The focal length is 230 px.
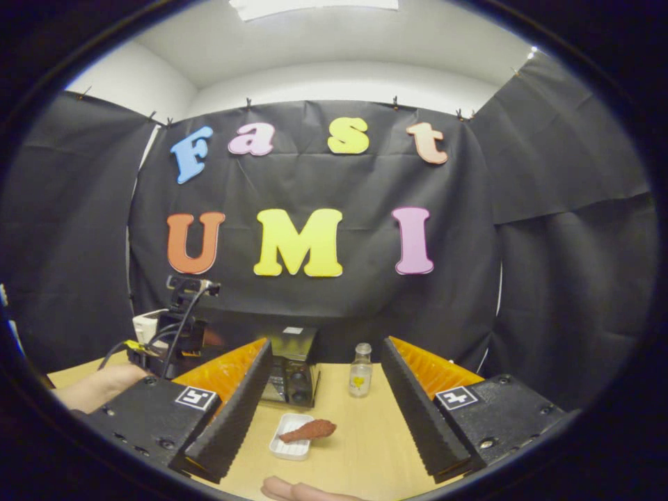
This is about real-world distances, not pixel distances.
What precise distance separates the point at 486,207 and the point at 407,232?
1.505ft

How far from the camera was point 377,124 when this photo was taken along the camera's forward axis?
92.9cm

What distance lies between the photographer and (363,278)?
2.802 ft

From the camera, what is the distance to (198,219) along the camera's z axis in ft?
2.794

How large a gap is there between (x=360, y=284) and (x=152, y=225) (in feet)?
3.258

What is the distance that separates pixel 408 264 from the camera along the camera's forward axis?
0.858 meters

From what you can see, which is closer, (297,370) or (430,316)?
(297,370)

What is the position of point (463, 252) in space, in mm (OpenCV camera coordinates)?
(569, 9, 861)

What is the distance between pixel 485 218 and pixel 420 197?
34.8cm

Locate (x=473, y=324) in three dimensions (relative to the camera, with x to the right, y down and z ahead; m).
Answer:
(0.640, 0.375, 0.819)

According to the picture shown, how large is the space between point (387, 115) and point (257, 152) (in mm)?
693

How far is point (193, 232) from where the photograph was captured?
0.844 meters

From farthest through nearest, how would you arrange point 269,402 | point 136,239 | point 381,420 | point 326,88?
point 326,88
point 136,239
point 269,402
point 381,420

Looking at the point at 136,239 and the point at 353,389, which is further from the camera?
the point at 136,239

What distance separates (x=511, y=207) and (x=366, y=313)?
0.821 meters

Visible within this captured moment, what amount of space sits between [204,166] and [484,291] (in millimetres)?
1450

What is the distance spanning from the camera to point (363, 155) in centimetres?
90.7

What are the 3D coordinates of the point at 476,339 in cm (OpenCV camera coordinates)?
(68.1, 47.0, 81.3)

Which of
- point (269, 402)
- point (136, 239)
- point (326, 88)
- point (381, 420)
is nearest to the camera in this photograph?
point (381, 420)

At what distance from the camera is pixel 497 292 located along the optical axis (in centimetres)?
82.4

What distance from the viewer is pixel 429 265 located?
0.856 metres

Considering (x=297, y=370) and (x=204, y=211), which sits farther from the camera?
(x=204, y=211)

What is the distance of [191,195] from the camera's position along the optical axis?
0.846 meters
